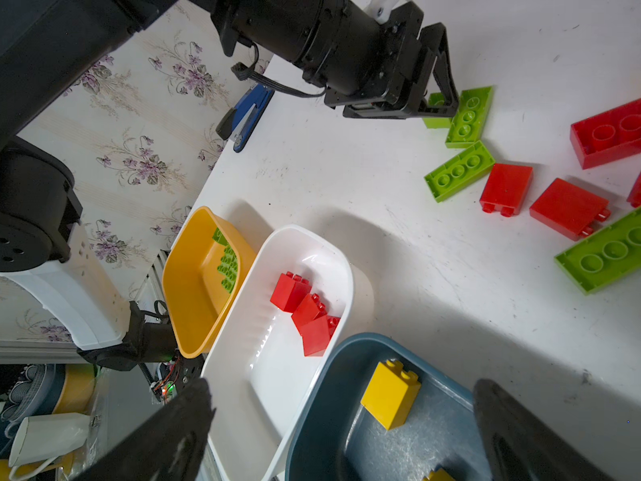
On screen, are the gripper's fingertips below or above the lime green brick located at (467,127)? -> below
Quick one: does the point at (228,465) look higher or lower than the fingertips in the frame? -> lower
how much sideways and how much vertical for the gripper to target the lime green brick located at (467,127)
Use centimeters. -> 14.2 right and 5.6 up
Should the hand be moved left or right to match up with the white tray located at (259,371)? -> left
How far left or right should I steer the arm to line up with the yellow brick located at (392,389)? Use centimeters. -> 4.8 right
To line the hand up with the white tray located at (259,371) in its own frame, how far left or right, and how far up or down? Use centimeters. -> 10.9 left and 23.8 down
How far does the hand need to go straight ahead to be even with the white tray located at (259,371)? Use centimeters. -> 19.7
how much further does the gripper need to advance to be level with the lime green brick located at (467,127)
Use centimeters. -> 24.6
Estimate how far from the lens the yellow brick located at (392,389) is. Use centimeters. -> 22.9
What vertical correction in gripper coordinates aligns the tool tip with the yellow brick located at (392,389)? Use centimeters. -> 12.4 down
